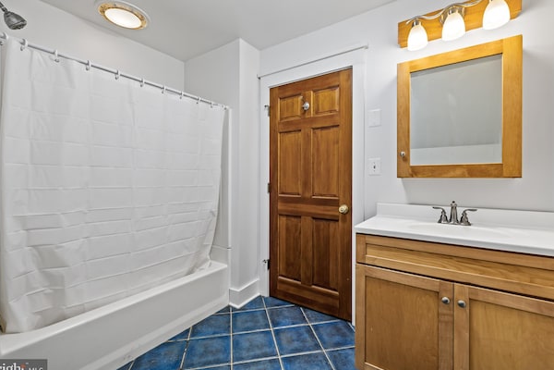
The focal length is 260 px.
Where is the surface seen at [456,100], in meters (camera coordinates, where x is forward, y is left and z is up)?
(1.49, -1.05, 0.49)

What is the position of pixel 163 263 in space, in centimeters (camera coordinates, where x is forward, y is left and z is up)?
(183, 80, -55)

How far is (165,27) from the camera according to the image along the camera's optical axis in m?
2.05

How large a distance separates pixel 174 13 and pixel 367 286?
2213mm

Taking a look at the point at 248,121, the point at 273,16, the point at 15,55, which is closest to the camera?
the point at 15,55

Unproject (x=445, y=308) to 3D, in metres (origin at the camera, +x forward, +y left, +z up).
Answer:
(1.11, -0.73, -0.53)

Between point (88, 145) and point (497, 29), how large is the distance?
7.75 feet

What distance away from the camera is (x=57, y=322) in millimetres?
1352

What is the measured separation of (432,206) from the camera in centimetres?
156

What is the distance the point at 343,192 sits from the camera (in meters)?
1.91

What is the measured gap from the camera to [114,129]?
5.06ft

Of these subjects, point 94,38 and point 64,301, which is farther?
point 94,38

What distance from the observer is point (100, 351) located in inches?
54.8

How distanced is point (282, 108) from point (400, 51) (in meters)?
0.97

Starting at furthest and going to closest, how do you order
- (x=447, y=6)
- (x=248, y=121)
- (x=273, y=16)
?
1. (x=248, y=121)
2. (x=273, y=16)
3. (x=447, y=6)

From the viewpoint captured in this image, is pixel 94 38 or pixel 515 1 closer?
pixel 515 1

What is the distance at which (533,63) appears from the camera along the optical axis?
52.0 inches

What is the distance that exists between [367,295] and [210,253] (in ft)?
4.86

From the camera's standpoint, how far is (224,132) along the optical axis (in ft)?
7.45

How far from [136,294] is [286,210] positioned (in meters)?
1.23

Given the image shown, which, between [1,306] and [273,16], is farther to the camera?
[273,16]

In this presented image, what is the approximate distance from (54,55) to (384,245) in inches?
75.2

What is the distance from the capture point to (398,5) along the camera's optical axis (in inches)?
67.0
